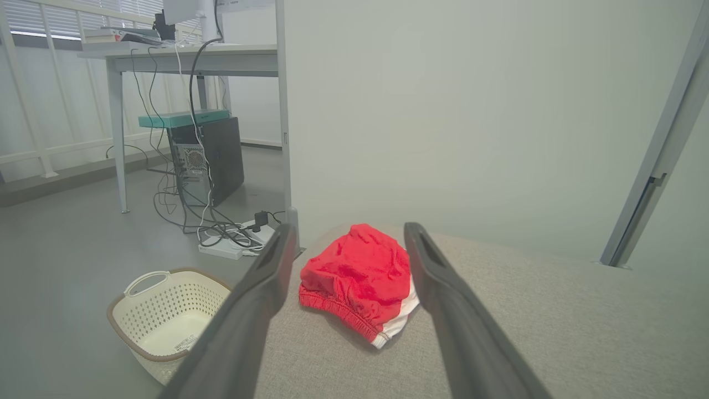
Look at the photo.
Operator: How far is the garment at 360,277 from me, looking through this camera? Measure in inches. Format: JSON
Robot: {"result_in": 14.1}
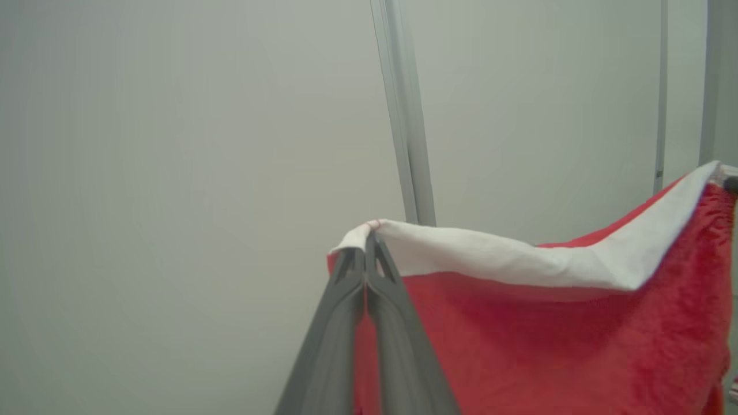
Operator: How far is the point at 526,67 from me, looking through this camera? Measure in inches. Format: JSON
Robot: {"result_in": 22.8}
